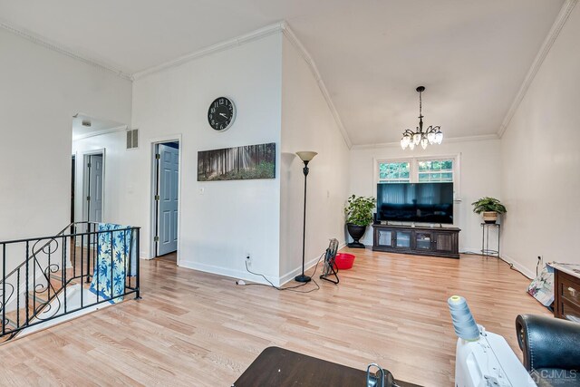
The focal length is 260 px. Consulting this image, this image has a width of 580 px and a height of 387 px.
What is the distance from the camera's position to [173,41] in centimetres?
371

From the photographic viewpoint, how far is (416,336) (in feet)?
7.09

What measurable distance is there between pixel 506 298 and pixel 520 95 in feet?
10.7

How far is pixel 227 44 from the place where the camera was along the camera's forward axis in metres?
3.71

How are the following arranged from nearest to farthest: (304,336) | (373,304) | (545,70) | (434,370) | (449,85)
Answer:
(434,370) < (304,336) < (373,304) < (545,70) < (449,85)

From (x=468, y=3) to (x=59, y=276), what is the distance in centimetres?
635

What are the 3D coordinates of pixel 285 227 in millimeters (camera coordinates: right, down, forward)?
(-54, 445, 3451)

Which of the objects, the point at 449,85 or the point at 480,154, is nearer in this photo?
the point at 449,85

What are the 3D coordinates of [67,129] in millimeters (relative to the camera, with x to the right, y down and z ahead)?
(-3390, -981, 3965)

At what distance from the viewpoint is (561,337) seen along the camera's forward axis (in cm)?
117

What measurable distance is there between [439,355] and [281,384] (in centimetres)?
150

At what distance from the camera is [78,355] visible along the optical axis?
187cm

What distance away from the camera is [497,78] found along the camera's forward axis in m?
4.00

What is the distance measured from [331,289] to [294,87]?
2772mm

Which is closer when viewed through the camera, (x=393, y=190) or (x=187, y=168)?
(x=187, y=168)

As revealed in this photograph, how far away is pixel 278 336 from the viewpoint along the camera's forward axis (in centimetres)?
215

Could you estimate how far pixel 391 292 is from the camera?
319 cm

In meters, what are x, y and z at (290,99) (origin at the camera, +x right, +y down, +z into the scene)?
(0.01, -1.29, 3.57)

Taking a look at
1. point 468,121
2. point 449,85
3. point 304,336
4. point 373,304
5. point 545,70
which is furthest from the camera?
point 468,121

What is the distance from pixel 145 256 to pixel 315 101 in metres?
3.99

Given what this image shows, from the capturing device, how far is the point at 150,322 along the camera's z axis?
236 centimetres

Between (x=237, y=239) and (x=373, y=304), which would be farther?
(x=237, y=239)

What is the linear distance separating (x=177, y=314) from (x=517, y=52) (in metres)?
5.26
